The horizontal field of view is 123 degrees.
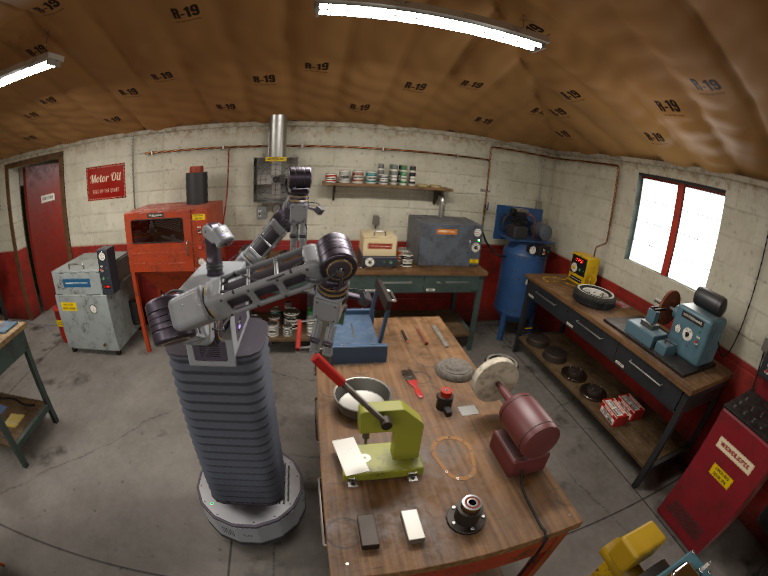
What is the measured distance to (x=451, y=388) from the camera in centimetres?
158.3

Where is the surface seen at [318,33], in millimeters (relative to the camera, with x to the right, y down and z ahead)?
(-407, -1581, 1818)

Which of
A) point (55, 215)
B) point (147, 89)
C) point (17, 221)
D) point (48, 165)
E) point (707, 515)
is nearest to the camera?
point (707, 515)

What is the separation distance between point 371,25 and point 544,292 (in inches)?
103.84

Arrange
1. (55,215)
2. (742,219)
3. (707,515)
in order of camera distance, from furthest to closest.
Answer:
(55,215), (742,219), (707,515)

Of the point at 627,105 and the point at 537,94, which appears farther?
the point at 537,94

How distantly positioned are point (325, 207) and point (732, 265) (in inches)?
143.62

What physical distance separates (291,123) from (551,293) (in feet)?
9.578

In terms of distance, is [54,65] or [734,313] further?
[734,313]

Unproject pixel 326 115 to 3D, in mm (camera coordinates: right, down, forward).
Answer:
(-544, -1631, 3101)

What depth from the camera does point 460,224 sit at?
3.272m

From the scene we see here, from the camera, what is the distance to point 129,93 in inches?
84.14

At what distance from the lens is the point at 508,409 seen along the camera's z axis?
1.130 metres

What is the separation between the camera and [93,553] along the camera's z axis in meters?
1.107

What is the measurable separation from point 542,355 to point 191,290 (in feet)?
10.714

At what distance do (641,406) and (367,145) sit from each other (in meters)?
3.453

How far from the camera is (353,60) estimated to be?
7.181 ft

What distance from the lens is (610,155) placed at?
2848 mm

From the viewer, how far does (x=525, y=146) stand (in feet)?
11.974

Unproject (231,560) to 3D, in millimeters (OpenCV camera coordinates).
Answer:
(-789, 1410, 1364)

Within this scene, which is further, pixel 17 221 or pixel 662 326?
pixel 17 221

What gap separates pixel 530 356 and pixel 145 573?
12.454 feet

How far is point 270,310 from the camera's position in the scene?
3840 millimetres
